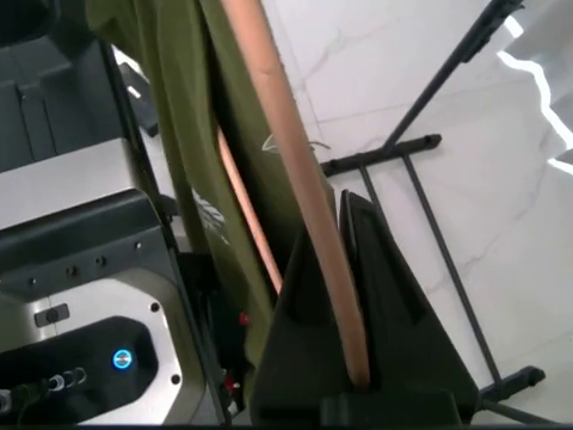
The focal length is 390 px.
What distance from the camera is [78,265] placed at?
0.35 metres

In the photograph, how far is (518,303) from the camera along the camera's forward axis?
1069 mm

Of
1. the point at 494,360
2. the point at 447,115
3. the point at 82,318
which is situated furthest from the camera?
the point at 447,115

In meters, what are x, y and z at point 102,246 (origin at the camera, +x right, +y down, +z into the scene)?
(-0.166, 0.028, 0.353)

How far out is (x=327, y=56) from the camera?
1.22m

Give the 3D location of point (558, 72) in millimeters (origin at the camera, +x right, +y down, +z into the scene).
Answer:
(901, -474, 1224)

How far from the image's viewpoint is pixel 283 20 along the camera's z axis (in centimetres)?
124.0

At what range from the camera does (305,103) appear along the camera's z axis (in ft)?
3.84

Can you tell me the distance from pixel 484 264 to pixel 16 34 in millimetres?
1141

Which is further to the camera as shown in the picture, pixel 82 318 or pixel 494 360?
pixel 494 360

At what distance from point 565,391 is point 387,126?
35.57 inches

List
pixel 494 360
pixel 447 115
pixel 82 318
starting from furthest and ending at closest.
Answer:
pixel 447 115 > pixel 494 360 > pixel 82 318

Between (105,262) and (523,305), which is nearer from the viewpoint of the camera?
(105,262)

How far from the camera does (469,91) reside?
4.096 ft

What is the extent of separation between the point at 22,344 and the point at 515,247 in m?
1.20

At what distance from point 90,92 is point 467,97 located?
47.53 inches

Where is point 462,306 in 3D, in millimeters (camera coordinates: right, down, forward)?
(491, 254, 1052)

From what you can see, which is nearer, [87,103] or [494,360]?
[87,103]

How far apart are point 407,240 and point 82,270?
0.91 metres

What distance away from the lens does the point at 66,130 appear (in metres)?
0.35

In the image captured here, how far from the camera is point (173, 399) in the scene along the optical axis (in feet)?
1.02

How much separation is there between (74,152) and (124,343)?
0.562 feet

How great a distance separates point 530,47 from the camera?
4.104ft
